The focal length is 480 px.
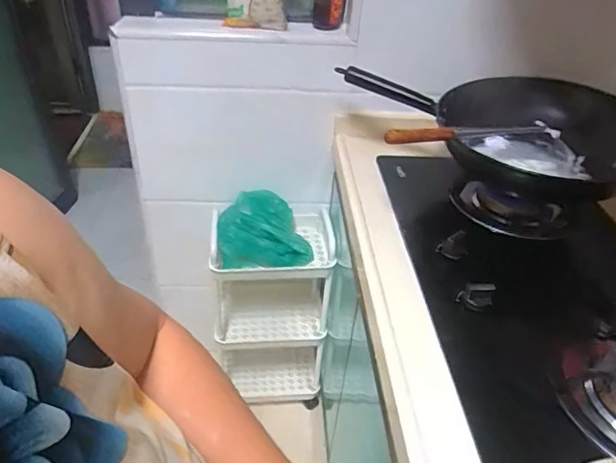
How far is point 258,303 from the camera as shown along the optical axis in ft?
4.558

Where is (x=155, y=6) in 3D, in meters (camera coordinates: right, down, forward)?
(-0.366, -0.540, 1.136)

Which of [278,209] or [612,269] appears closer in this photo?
[612,269]

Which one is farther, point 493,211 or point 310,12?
point 310,12

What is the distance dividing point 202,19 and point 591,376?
0.991 meters

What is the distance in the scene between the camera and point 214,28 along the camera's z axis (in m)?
1.041

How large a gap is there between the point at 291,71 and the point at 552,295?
2.254 ft

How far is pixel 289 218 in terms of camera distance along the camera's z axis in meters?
1.193

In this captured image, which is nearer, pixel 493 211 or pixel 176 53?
pixel 493 211

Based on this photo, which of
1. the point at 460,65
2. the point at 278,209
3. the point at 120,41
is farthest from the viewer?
the point at 460,65

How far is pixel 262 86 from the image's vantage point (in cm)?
108.9

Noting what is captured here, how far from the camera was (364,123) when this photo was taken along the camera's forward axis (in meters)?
1.122

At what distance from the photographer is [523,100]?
0.967 meters

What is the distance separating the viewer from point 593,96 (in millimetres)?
931

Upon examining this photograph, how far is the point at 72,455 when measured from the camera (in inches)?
7.99

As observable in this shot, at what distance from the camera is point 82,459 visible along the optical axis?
0.206 meters

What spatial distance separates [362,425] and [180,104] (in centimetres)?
102.8

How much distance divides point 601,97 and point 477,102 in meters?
0.220

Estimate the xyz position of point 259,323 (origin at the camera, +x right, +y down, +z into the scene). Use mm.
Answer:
(-138, 258, 1347)

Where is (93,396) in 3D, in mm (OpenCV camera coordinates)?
(-109, 84, 240)

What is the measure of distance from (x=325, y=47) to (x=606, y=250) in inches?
25.90

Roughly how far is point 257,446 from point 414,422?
27.2 cm

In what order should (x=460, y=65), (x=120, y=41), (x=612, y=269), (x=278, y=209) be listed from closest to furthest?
(x=612, y=269) → (x=120, y=41) → (x=278, y=209) → (x=460, y=65)
